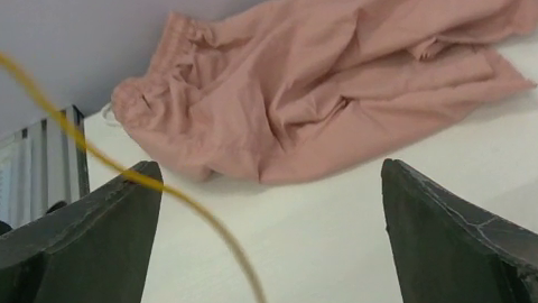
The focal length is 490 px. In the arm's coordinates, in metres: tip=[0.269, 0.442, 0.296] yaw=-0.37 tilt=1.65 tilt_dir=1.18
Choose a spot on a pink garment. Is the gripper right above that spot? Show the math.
Pink garment: pixel (287, 90)
Where the gripper would land: below the picture
Error right in the picture ≈ -0.045 m
Error up in the picture ≈ 0.275 m
Picture right, in the arm's axes = (cos(yaw), sin(yaw)) = (cos(-0.37), sin(-0.37)) = (0.932, -0.362)
Picture up, in the arm's axes = (-sin(yaw), cos(yaw)) = (0.362, 0.932)
Move = error right × picture right + error up × picture up = -0.045 × (0.932, -0.362) + 0.275 × (0.362, 0.932) = (0.058, 0.273) m
Target = tip + move = (0.269, 0.442) + (0.058, 0.273) = (0.327, 0.715) m
Length of the move = √(0.058² + 0.273²) = 0.279 m
Lined up (within 0.02 m)? 0.279 ≥ 0.02, so no
